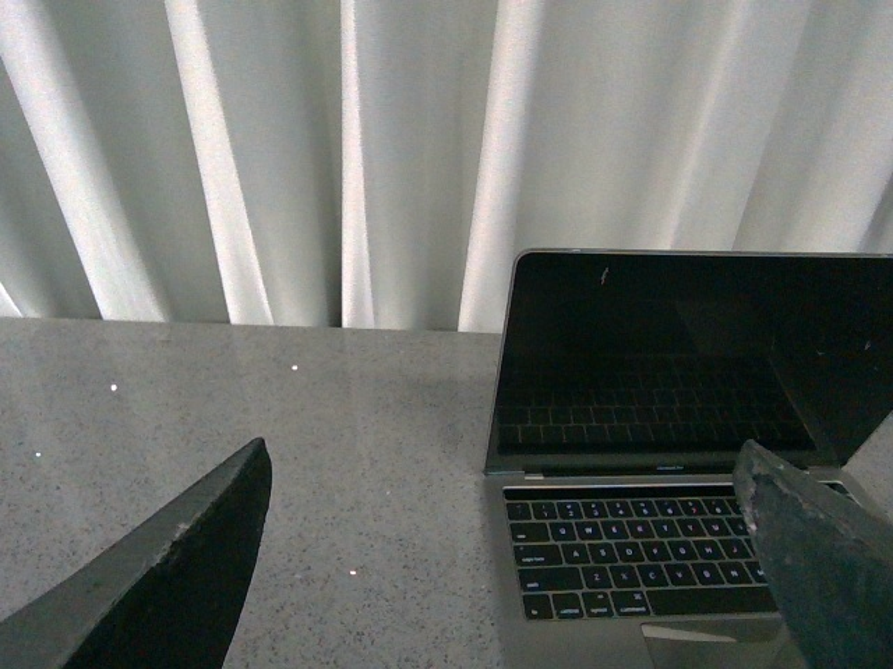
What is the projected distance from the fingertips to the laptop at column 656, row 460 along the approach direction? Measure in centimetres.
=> 25.2 cm
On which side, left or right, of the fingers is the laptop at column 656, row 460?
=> right
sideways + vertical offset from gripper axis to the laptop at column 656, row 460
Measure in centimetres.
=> 15.6 cm to the right, 22.7 cm down
